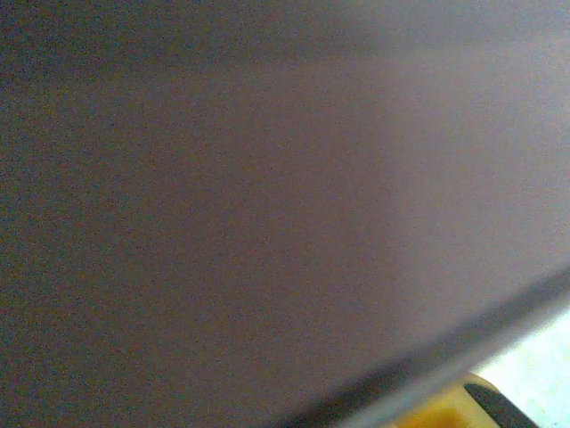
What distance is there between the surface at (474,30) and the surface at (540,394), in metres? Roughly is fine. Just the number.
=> 0.16
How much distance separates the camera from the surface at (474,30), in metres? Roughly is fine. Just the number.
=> 0.13
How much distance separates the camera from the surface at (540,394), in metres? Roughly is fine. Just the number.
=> 0.16
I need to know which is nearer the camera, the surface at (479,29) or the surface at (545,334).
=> surface at (479,29)
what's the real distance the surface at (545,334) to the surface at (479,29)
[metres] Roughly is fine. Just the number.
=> 0.14
